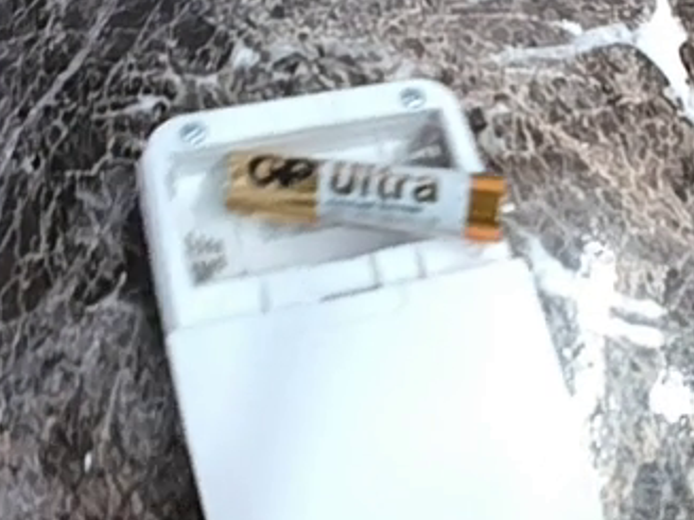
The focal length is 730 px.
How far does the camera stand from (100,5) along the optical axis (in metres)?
0.136

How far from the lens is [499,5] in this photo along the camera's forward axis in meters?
0.148

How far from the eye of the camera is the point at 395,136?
0.117 meters

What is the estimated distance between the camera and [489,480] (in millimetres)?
97

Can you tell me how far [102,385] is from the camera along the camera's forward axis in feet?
0.368

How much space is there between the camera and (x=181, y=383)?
9.7 cm

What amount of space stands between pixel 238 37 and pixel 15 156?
0.160 feet

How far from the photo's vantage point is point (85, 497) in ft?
0.347

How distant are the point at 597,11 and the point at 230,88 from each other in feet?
0.277

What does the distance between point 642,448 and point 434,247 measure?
54 mm

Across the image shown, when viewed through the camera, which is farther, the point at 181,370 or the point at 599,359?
the point at 599,359

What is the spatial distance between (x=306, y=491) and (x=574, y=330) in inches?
2.28

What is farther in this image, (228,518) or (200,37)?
(200,37)

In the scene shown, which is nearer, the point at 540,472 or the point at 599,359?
the point at 540,472

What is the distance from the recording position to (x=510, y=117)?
138mm

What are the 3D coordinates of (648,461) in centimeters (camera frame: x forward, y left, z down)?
(11.8, -5.3, 3.6)

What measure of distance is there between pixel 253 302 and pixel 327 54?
0.059m

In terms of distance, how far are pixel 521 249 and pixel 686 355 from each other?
3.8 cm

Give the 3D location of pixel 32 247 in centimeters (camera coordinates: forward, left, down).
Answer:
(11.8, 5.4, -0.1)

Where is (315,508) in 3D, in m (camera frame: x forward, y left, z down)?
(0.093, 0.004, 0.033)

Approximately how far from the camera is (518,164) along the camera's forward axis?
0.443 ft
